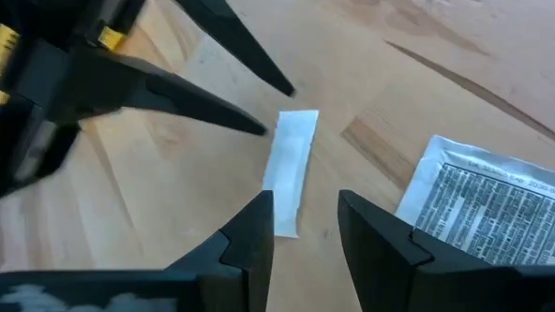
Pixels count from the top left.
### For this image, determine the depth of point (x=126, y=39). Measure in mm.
roughly 275 mm

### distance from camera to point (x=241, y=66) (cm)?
roughly 18.1 cm

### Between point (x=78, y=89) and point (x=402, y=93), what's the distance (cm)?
roughly 12.1 cm

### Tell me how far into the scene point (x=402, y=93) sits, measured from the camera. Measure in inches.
roughly 4.9 in

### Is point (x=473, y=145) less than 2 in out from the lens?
nope

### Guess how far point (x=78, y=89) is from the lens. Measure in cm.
roughly 10.7 cm

